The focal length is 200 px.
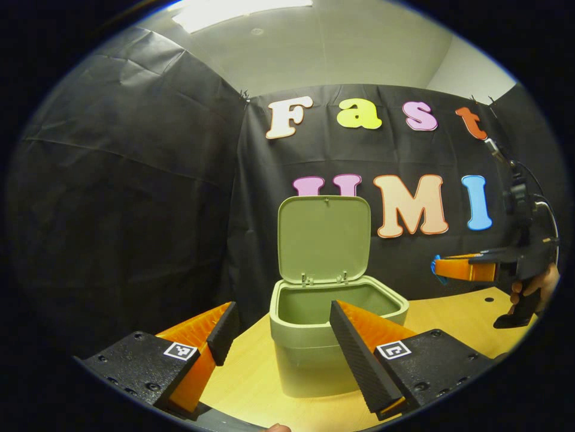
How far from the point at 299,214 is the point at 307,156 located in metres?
0.591

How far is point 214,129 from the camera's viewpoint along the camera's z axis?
0.736 metres

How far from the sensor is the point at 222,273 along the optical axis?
33.25 inches

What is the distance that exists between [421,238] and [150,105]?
1.156 meters

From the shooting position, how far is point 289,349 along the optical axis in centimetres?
19.7

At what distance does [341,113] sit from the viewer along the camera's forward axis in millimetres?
808

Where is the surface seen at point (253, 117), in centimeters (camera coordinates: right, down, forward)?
(-19.9, -66.2, 96.9)

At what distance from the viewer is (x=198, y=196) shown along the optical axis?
0.678 metres

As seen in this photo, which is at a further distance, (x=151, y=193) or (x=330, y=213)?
(x=151, y=193)

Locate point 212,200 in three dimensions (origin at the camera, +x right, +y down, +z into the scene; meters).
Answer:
(-0.322, -0.076, 0.773)

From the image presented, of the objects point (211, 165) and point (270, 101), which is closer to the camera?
point (211, 165)

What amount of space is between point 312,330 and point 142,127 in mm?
676

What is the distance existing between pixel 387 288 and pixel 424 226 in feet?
1.811

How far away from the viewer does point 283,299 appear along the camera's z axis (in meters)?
0.359

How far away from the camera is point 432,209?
2.112 ft

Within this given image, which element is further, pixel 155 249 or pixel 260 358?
pixel 155 249

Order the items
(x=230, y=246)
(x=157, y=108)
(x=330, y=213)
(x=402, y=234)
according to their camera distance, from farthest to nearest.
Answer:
(x=230, y=246) → (x=402, y=234) → (x=157, y=108) → (x=330, y=213)

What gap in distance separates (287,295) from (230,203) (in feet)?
2.210

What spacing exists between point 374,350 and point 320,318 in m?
0.375

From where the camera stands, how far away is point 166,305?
477mm

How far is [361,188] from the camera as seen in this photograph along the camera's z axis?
2.489ft

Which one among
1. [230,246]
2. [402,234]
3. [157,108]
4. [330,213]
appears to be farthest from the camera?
[230,246]

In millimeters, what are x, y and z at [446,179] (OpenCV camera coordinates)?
(721, -189, 619)
